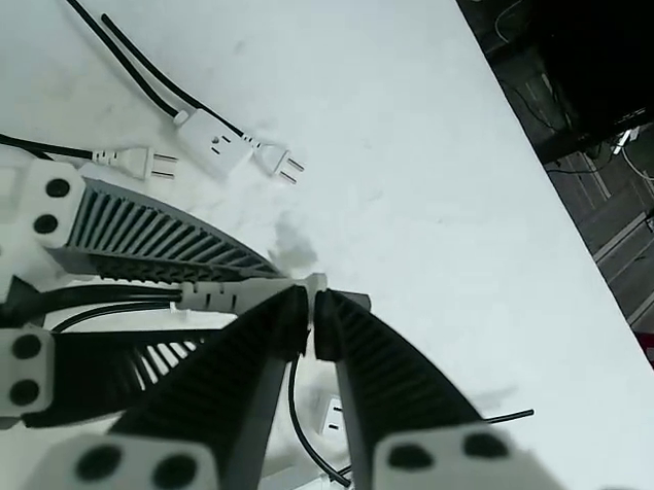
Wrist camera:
Guess how far the spot at pixel (410, 385) is from the lens.
[A] 54 millimetres [B] 90 millimetres
[B] 90 millimetres
Guess how far the white connector block at (216, 148) is from the lens.
[A] 167 millimetres [B] 82 millimetres [C] 681 millimetres [D] 337 millimetres
[D] 337 millimetres
What distance separates the spot at pixel (96, 228) from the camera?
[A] 229 millimetres [B] 118 millimetres
[B] 118 millimetres
Give the depth of the spot at pixel (297, 371) relative to the camera.
[A] 699 millimetres [B] 333 millimetres [C] 159 millimetres
[B] 333 millimetres
How far off is the spot at pixel (489, 275) from whoever took this picture?
[A] 206 millimetres [B] 405 millimetres [C] 794 millimetres
[B] 405 millimetres
